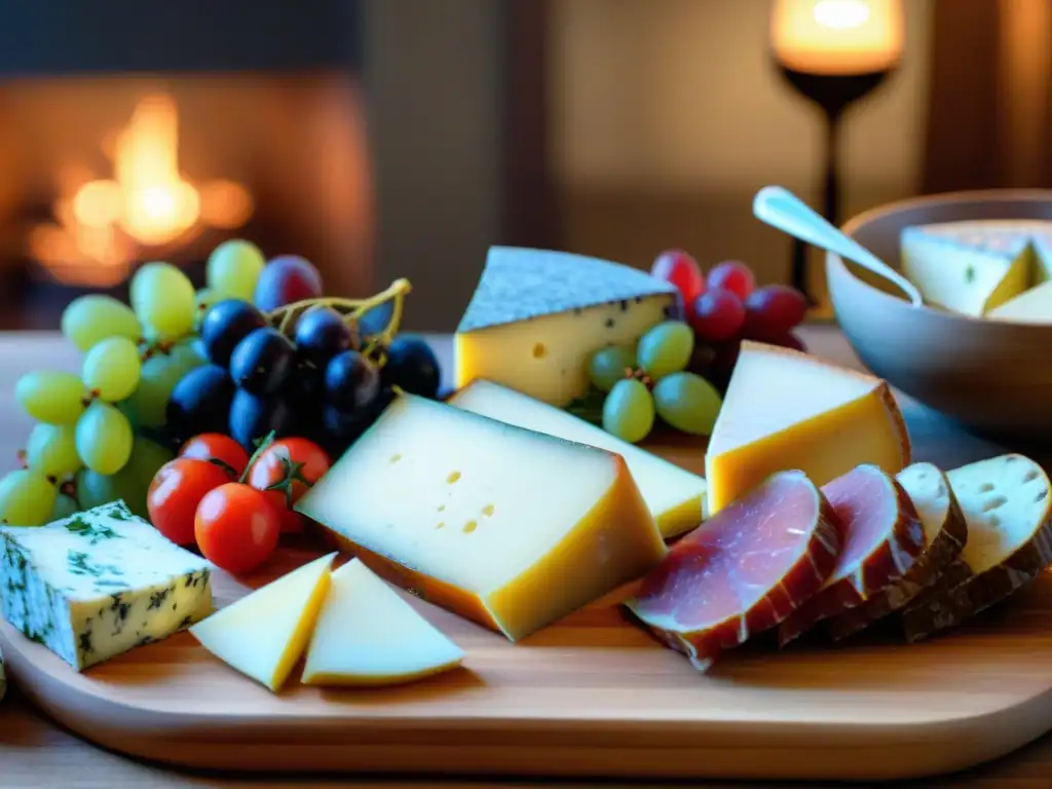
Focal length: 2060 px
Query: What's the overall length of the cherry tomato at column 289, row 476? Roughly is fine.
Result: 3 cm
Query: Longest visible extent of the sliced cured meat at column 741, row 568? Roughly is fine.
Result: 6 cm
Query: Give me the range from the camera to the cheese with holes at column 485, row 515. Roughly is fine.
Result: 65 cm
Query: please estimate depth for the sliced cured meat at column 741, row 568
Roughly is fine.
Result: 62 cm
